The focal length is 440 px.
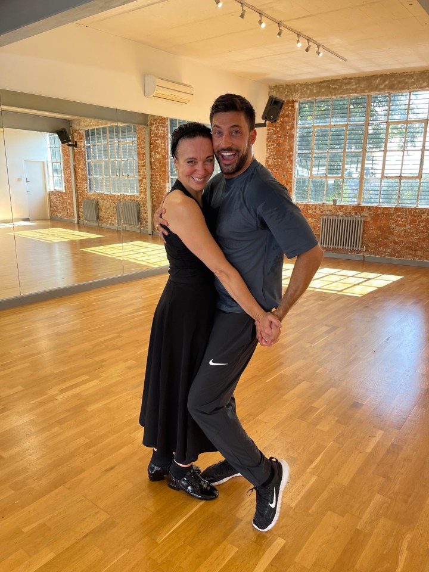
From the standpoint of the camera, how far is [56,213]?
6.07 meters

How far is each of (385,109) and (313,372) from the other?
22.4 ft

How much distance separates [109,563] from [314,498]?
3.33ft

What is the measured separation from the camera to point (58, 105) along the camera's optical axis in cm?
561

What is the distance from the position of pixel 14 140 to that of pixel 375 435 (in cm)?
499

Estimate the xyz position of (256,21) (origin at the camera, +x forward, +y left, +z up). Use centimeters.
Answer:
(560, -54, 338)

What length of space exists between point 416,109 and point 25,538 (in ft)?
29.3

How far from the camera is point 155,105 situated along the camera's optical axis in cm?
684

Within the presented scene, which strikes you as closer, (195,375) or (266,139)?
(195,375)

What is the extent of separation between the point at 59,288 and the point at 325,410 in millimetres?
4208

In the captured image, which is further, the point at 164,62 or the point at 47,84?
the point at 164,62

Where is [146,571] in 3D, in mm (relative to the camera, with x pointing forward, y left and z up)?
(1738, 268, -1134)

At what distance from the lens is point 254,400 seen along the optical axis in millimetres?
3158

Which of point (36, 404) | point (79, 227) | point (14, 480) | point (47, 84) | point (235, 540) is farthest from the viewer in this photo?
point (79, 227)

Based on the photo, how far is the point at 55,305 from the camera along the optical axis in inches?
219

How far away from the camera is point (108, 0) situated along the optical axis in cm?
313

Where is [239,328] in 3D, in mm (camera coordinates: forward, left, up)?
(1850, -107, -177)

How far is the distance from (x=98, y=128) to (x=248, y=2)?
8.42 feet

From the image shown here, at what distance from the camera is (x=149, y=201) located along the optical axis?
711cm

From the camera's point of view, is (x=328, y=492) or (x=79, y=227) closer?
(x=328, y=492)

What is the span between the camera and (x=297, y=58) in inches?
290

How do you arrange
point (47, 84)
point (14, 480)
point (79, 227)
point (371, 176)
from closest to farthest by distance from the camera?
point (14, 480) → point (47, 84) → point (79, 227) → point (371, 176)

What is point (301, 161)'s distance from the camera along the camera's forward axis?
965 centimetres
